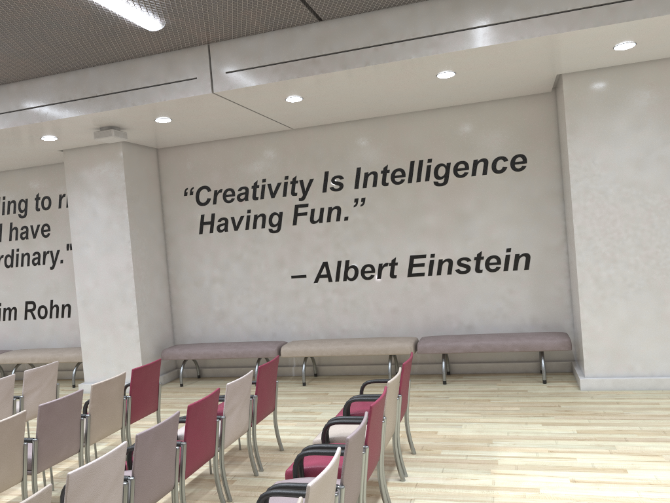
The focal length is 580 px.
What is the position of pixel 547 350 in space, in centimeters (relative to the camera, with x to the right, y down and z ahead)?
(250, 116, 684)

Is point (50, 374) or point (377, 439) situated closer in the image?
point (377, 439)

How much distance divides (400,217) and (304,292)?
68.3 inches

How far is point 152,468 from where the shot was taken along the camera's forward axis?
3.45 meters

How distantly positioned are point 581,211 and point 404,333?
2795 mm

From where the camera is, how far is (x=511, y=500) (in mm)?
4008

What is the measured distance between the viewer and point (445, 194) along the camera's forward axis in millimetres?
7669

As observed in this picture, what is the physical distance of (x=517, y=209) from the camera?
7.42m

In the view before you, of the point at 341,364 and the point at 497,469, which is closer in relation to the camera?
the point at 497,469

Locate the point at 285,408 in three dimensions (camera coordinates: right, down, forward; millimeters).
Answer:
(-573, 1811, 6729)

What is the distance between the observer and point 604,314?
640 centimetres

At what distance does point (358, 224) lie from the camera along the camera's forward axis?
26.3 feet

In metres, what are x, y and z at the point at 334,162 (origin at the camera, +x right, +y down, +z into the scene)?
(-0.01, -1.24, 8.09)

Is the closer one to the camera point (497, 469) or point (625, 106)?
point (497, 469)

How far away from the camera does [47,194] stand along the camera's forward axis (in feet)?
31.2

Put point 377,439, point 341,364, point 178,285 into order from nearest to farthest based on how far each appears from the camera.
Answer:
point 377,439, point 341,364, point 178,285

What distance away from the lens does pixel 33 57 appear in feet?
19.4

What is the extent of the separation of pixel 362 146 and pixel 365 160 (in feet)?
0.67

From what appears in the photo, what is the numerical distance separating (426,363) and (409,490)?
3.61 metres

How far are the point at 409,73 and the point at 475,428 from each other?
3535 mm

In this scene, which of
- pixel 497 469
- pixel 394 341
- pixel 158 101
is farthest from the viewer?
pixel 394 341

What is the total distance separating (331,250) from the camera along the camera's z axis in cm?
816

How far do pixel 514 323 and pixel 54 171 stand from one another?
7.49 metres
